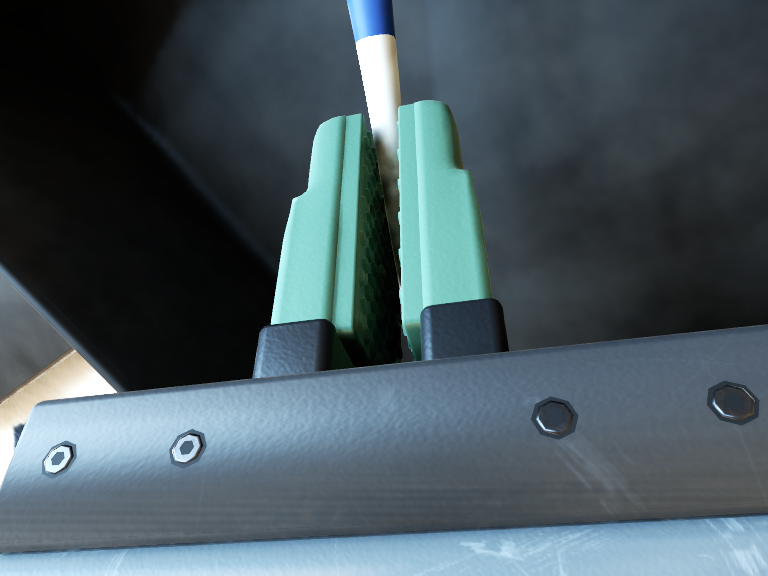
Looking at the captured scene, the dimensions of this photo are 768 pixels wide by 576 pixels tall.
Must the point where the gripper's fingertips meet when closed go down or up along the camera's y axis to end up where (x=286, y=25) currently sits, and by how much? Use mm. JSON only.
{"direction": "up", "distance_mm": 54}

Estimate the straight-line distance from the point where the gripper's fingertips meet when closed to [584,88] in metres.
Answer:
0.061

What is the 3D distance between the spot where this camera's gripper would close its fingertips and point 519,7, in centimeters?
6.0

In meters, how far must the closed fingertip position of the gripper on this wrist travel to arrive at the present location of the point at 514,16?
0.059

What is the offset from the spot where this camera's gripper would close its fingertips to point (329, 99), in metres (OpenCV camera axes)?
(-0.020, -0.033, 0.048)

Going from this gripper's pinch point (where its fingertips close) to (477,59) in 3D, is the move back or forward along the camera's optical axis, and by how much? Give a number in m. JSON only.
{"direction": "forward", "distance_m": 0.028}

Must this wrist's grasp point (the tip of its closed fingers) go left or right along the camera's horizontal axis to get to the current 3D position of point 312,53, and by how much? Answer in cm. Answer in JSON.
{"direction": "left", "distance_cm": 2.5}

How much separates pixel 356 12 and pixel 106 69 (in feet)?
0.426

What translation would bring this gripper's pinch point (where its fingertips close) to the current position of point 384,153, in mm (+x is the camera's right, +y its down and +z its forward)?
(-3, -3, -11)

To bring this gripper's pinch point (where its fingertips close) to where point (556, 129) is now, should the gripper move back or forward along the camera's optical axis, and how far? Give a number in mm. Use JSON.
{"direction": "forward", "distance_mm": 29}

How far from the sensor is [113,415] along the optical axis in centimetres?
7.5

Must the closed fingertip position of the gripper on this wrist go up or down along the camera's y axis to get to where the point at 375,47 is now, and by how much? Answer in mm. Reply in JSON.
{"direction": "up", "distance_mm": 23}

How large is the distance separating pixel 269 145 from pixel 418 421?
14.7 centimetres

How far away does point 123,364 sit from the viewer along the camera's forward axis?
15.5 centimetres

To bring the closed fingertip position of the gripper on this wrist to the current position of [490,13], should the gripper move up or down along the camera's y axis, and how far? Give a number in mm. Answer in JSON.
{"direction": "up", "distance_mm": 48}

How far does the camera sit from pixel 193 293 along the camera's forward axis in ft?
0.605

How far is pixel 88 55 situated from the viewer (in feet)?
0.660

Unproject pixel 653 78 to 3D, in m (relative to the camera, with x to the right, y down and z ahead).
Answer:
(0.068, -0.053, 0.144)

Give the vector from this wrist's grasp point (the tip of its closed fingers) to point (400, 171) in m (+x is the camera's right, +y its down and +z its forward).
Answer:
(0.000, 0.004, -0.027)
